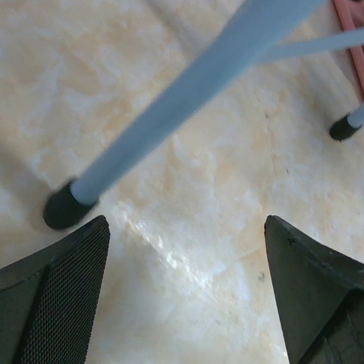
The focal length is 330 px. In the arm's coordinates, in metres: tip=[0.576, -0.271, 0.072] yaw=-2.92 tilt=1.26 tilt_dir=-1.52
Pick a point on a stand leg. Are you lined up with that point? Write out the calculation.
Stand leg: pixel (178, 106)
Going straight down, the gripper lands at: (151, 239)
Error right in the image ≈ -0.028 m, ignoring height (the point only appears right of the landing spot because of the viewpoint)
Error up in the image ≈ 0.026 m
Image right, in the arm's axes = (cos(yaw), sin(yaw)) = (cos(-2.92), sin(-2.92)) = (-0.976, -0.220)
Image up, in the arm's axes = (-sin(yaw), cos(yaw)) = (0.220, -0.976)
Move = error right × image right + error up × image up = -0.028 × (-0.976, -0.220) + 0.026 × (0.220, -0.976) = (0.033, -0.019) m
Target = tip + move = (0.576, -0.271) + (0.033, -0.019) = (0.609, -0.290) m
Length of the move = √(0.033² + (-0.019)²) = 0.038 m
Lined up (within 0.02 m)? 0.038 ≥ 0.02, so no
